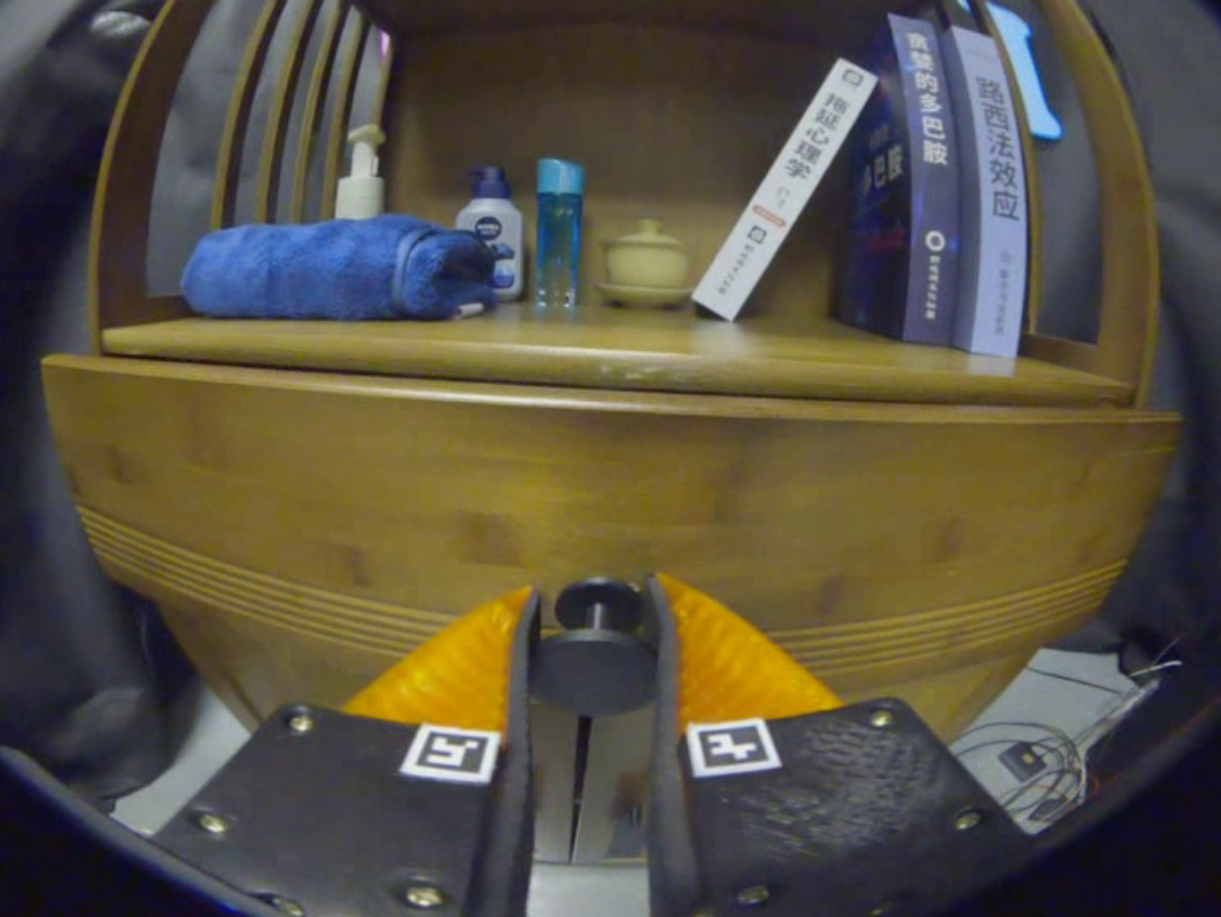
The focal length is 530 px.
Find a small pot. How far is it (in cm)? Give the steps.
Location: (646, 255)
Edges: (604, 254), (687, 254)
Apparent size = 687 − 604 = 83 px
Physical size ≈ 6.7 cm
Depth = focal length × physical size ÷ apparent size = 530 × 6.7 ÷ 83 = 42.8 cm
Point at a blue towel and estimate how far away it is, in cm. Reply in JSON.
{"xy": [382, 268], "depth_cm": 23.8}
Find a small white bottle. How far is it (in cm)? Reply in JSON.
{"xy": [490, 215], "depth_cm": 43.4}
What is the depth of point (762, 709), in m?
0.08
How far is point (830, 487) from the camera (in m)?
0.15
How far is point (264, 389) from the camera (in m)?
0.16
